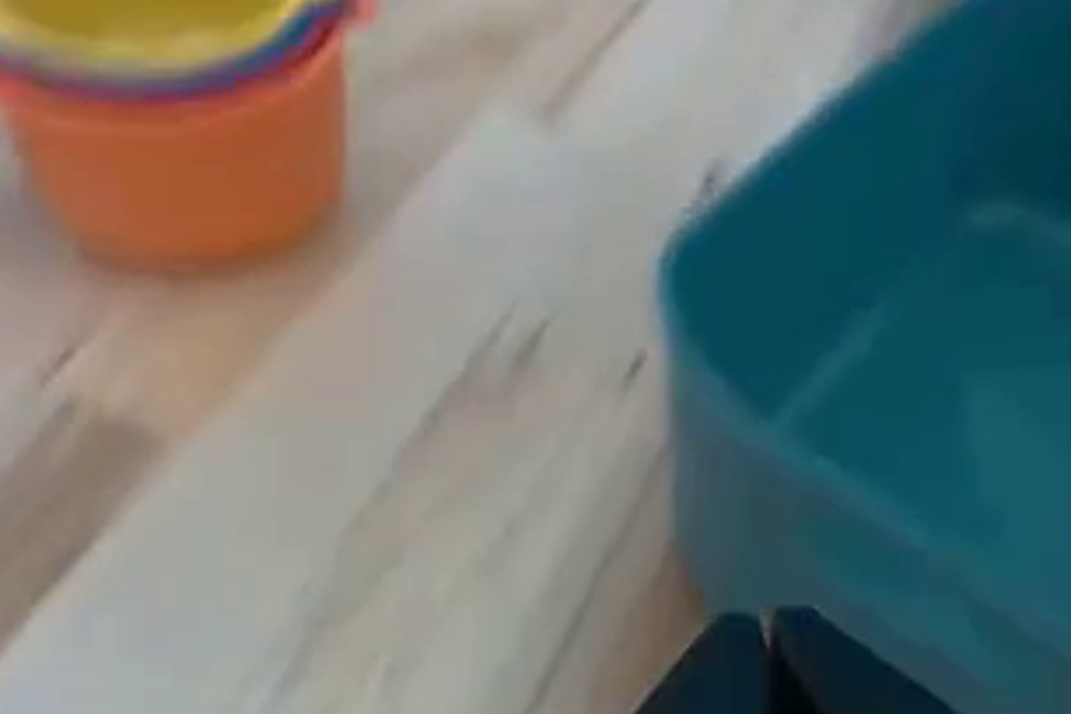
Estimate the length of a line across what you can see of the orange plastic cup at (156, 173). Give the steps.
Real size ≈ 7.2 cm
Endpoints: (44, 195), (346, 136)
Size in the image = √((346 − 44)² + (195 − 136)²) = 308 px
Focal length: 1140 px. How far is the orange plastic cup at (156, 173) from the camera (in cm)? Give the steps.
Distance from the camera = focal length × real size ÷ size in the image = 1140 × 7.2 ÷ 308 = 26.6 cm
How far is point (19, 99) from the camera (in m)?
0.242
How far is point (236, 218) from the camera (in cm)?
27.8
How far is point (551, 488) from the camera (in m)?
0.268
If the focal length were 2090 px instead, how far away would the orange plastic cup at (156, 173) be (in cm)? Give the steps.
Distance from the camera = focal length × real size ÷ size in the image = 2090 × 7.2 ÷ 308 = 48.9 cm
